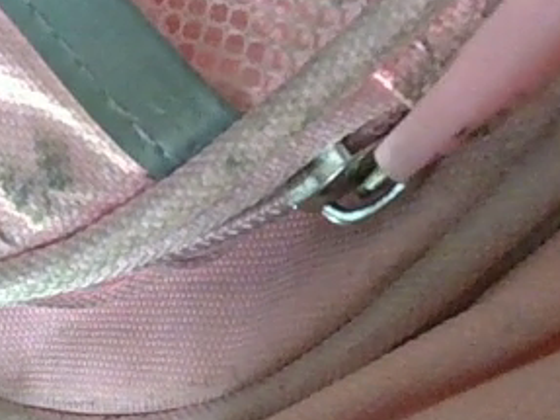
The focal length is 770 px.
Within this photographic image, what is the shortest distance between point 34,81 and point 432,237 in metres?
0.057

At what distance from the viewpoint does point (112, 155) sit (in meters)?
0.098

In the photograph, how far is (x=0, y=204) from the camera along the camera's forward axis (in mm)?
105

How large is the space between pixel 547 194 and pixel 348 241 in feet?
0.084

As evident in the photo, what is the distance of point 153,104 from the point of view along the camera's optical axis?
9.8cm

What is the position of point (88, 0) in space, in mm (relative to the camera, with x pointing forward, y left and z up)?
(101, 26, 28)

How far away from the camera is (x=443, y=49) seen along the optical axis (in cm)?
9.3

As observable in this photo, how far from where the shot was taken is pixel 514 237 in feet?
0.331

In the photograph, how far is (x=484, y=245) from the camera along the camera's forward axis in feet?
0.333

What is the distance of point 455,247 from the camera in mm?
103

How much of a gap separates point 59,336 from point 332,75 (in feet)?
0.208

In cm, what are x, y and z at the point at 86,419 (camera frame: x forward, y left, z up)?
(12.5, 3.2, -3.5)

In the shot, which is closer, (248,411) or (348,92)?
(348,92)

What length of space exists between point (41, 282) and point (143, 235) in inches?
0.69

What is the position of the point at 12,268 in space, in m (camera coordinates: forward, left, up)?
(0.104, 0.037, -0.008)

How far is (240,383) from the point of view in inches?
4.53

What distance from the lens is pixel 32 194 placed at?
0.337 feet

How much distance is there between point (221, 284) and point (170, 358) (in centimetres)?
1.6

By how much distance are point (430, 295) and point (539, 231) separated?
1.6cm
